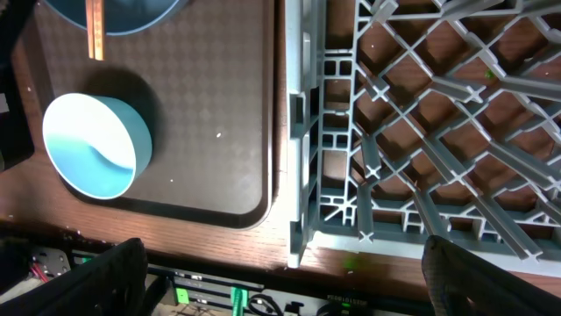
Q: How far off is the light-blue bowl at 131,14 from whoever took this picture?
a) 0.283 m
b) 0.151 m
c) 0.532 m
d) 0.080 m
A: a
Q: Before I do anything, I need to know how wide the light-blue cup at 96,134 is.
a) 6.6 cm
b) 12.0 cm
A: b
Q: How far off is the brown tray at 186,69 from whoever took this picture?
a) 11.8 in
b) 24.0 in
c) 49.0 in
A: a
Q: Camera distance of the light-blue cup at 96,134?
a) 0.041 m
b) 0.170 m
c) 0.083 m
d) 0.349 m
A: d
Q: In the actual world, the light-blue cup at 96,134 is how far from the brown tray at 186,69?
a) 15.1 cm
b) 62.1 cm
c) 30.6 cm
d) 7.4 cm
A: a
